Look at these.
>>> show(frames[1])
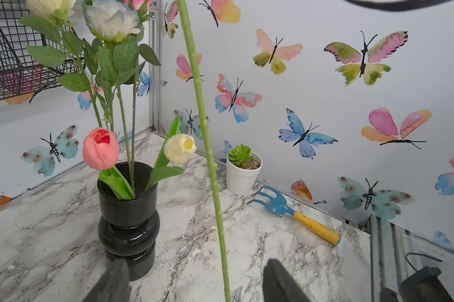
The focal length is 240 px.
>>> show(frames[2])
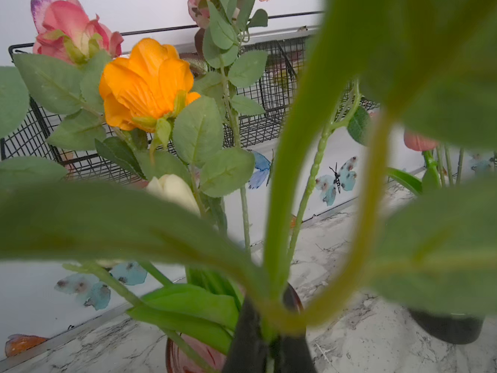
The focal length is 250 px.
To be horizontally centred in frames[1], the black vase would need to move right.
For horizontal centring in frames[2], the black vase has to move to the left.
